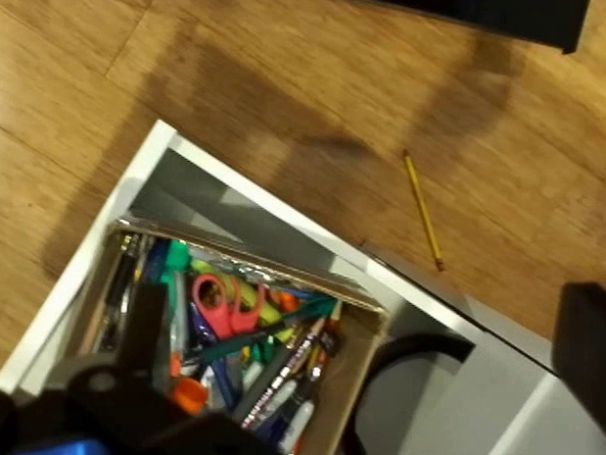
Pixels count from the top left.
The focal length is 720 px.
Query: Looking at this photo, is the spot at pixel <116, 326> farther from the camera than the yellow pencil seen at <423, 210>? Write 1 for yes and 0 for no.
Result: 0
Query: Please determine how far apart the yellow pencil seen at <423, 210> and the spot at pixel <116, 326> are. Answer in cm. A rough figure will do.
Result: Approximately 66 centimetres.
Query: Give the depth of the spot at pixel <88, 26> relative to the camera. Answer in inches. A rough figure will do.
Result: About 39 inches from the camera.
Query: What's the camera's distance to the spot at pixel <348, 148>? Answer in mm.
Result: The spot at pixel <348, 148> sits about 1073 millimetres away.
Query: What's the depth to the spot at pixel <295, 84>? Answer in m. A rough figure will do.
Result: Around 1.05 metres.
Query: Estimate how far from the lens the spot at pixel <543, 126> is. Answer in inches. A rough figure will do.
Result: Close to 44 inches.
